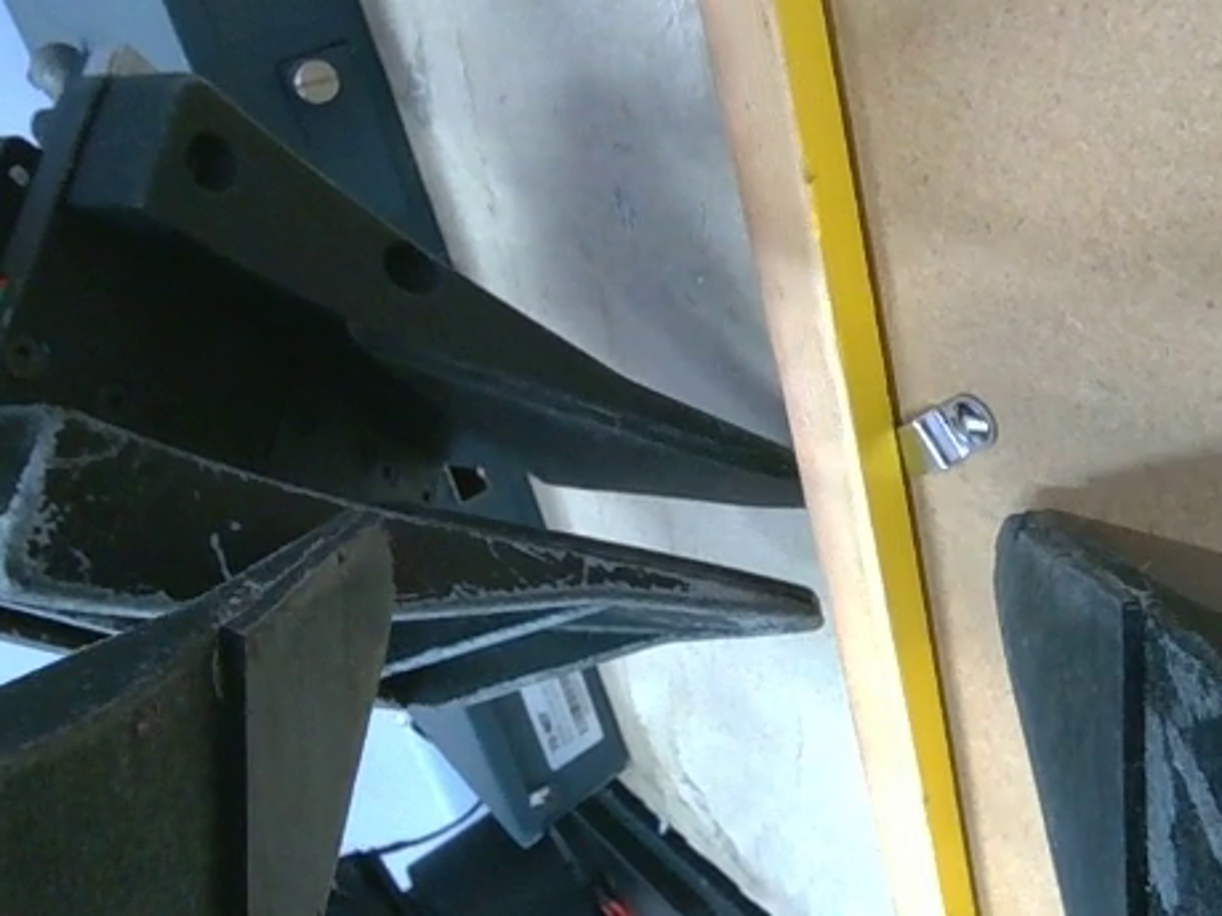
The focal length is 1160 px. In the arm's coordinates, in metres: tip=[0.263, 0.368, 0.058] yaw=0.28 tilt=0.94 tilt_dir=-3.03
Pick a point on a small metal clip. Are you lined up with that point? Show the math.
Small metal clip: at (954, 427)
Going straight down, the gripper lands at: (893, 423)
Offset right in the picture ≈ 0.010 m
Offset up in the picture ≈ 0.006 m
Picture right, in the arm's axes = (cos(yaw), sin(yaw)) = (cos(0.28), sin(0.28)) = (0.961, 0.276)
Picture up, in the arm's axes = (-sin(yaw), cos(yaw)) = (-0.276, 0.961)
Move = offset right * picture right + offset up * picture up = 0.010 * (0.961, 0.276) + 0.006 * (-0.276, 0.961) = (0.008, 0.009) m
Goal = tip + move = (0.263, 0.368) + (0.008, 0.009) = (0.271, 0.377) m
Distance to move = sqrt(0.008^2 + 0.009^2) = 0.012 m
Lined up (within 0.02 m)? 0.012 < 0.02, so yes
